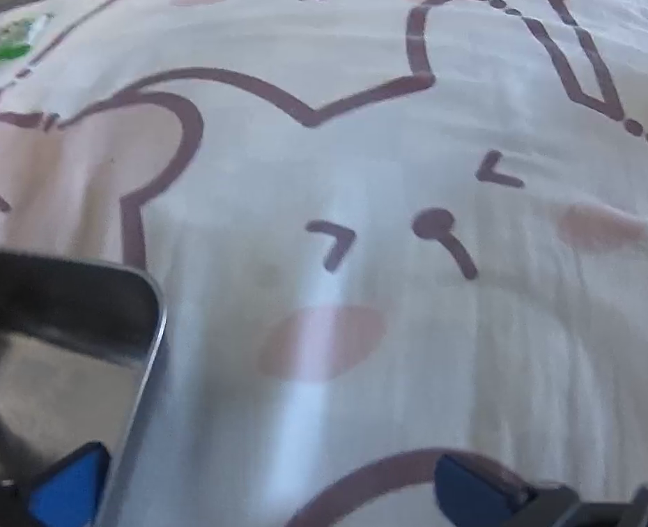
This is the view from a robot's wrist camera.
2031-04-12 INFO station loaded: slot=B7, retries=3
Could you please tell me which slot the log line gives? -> The slot given is B7.
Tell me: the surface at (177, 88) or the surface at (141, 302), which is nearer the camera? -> surface at (141, 302)
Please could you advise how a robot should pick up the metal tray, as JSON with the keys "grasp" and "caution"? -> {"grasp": "pinch the rim firmly from above", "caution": "keep it level and avoid dragging the cloth beneath it"}
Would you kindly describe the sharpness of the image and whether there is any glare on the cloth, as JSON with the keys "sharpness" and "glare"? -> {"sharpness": "somewhat soft", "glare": "a pale streak of reflected light on the cloth"}
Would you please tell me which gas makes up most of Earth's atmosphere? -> Nitrogen.
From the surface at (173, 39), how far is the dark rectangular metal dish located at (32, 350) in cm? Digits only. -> 23.5
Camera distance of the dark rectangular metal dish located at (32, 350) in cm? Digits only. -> 17.9
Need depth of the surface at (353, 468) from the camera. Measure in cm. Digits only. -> 16.4
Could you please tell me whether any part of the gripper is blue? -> Yes, its tips are blue.
